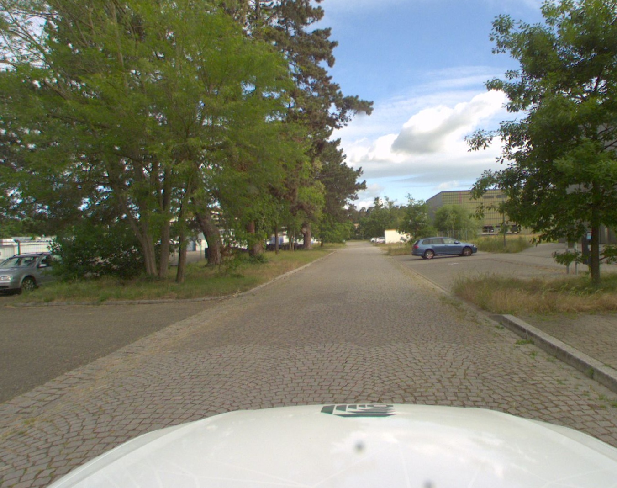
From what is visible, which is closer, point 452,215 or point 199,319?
point 199,319

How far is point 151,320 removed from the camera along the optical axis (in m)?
10.1

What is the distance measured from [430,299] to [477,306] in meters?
1.51

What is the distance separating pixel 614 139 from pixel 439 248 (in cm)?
2158

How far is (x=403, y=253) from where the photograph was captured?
39579 millimetres

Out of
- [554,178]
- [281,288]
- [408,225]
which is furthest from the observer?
[408,225]

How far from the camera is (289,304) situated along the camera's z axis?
11.2 meters

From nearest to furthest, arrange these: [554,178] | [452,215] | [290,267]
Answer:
[554,178], [290,267], [452,215]

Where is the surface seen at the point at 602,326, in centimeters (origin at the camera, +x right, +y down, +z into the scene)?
(430, 118, 606)

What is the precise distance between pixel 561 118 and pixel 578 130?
2.04 meters

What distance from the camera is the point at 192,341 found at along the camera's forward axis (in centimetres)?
756

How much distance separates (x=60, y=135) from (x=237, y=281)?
6.78 m

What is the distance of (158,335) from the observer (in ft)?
27.8

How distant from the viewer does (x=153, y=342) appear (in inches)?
317

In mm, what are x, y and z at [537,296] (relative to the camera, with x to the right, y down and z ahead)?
(4196, 940, 7704)

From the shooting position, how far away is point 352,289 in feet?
45.1

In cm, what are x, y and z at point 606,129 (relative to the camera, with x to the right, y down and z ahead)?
(675, -254, 934)

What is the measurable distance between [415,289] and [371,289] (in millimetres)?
1361

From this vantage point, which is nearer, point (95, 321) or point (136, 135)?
point (95, 321)

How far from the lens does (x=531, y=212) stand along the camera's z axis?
9.24 m

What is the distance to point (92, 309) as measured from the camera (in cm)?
1303

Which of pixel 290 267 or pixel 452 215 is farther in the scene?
pixel 452 215

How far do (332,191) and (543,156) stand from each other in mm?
39960
